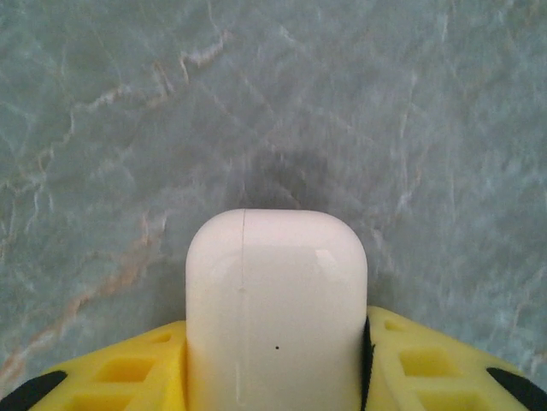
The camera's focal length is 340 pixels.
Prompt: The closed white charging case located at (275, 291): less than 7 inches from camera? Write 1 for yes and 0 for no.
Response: 1

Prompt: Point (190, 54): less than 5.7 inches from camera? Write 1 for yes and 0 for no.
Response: 1

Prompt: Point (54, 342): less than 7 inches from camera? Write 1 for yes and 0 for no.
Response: 1

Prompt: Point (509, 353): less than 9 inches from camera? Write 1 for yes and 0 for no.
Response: 1

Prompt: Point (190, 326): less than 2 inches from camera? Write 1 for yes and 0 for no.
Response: 0

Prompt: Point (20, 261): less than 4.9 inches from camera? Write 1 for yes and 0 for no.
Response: 1

